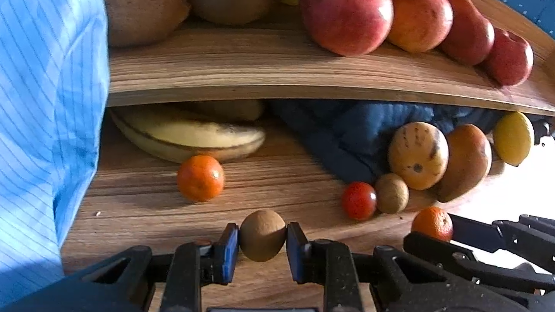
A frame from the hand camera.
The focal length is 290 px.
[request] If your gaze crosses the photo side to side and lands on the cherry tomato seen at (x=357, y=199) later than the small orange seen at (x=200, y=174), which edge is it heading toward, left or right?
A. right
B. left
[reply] A. right
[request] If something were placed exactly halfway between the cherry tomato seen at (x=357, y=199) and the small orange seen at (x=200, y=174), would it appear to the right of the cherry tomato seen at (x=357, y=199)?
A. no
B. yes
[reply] A. no
